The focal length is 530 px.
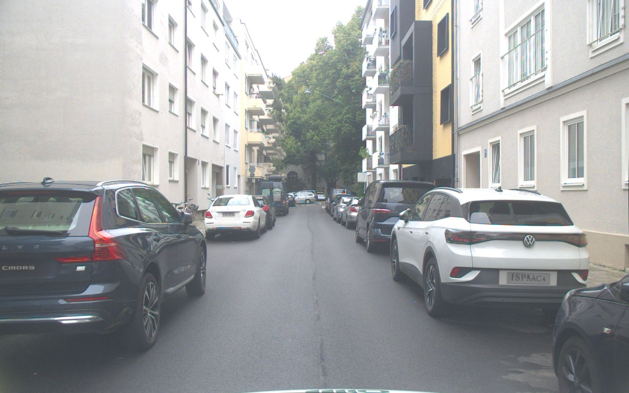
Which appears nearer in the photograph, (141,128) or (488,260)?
(488,260)

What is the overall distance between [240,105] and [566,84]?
3418 cm

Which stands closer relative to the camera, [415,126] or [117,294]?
[117,294]

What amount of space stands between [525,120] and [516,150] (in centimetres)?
95

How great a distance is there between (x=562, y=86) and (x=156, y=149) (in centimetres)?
1512

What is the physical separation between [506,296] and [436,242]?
111 cm

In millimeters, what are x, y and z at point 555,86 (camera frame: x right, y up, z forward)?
(5589, 2421, 12537)

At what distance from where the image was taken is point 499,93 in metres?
16.1

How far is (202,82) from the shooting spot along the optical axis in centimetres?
2908

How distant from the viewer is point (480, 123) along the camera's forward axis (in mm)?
17599

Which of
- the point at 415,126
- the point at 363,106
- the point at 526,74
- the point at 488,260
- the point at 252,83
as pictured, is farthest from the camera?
the point at 252,83

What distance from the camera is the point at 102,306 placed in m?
4.51

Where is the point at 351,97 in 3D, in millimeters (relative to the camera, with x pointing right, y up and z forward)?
(3424, 9942, 57373)

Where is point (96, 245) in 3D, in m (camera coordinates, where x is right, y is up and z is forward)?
(-1.89, -0.42, 4.47)

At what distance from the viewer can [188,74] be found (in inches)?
1025

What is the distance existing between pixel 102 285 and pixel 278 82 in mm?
52028

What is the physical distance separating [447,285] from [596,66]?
22.9ft

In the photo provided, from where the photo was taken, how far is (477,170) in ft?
64.2

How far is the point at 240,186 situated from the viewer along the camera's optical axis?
143ft

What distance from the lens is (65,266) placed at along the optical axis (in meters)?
4.47

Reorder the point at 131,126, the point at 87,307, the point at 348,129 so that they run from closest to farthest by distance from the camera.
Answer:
the point at 87,307 → the point at 131,126 → the point at 348,129

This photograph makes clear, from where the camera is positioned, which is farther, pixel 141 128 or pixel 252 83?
pixel 252 83

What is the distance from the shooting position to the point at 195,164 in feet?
92.1
